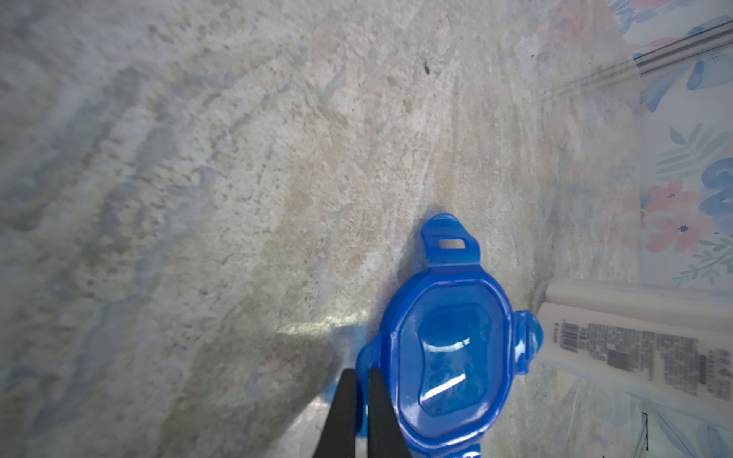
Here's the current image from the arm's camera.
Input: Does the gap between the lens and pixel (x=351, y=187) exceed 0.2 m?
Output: No.
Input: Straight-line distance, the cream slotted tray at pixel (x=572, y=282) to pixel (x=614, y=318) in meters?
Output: I can't tell, because I don't see any cream slotted tray.
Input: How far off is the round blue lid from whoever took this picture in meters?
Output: Depth: 0.115 m.
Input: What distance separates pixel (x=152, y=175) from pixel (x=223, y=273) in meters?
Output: Just about 0.031 m.
